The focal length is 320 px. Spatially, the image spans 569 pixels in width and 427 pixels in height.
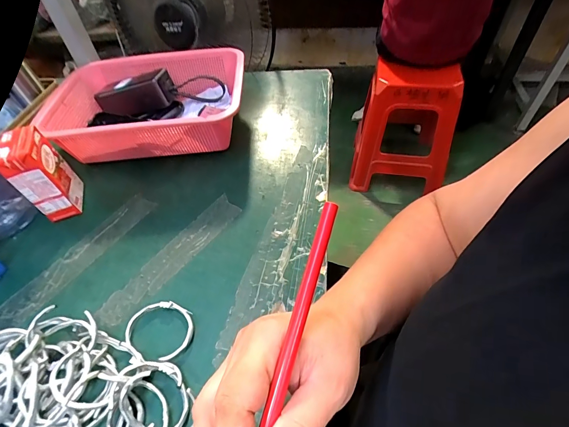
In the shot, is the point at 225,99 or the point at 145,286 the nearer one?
the point at 145,286

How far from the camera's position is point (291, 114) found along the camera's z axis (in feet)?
1.772

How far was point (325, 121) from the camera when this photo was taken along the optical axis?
52.8 centimetres

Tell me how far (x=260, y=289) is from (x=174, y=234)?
14.3 cm

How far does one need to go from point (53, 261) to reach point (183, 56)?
0.385m

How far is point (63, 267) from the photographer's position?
0.387 meters

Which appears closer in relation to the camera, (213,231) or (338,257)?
(213,231)

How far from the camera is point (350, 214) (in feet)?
4.356

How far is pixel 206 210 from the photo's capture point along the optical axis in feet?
1.401

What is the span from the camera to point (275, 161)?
476 mm

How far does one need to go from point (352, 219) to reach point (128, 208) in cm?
100.4

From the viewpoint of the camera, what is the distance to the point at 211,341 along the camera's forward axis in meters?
0.317

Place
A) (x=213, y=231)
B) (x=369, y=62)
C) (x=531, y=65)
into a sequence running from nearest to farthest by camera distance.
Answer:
(x=213, y=231)
(x=531, y=65)
(x=369, y=62)

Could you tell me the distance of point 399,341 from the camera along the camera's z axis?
226mm

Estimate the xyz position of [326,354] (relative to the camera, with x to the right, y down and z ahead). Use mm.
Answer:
(24, 79, 178)

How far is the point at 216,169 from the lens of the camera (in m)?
0.477

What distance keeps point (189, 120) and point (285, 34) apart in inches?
65.11

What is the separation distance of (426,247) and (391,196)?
114.8 cm

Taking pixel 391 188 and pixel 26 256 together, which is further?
pixel 391 188

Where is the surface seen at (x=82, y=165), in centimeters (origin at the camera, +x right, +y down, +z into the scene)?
(-31.5, -7.4, 49.7)

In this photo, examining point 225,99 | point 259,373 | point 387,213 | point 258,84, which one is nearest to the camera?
point 259,373

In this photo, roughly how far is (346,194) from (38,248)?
1.153 m

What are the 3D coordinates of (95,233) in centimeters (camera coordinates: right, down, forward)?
(-24.7, 2.6, 41.7)
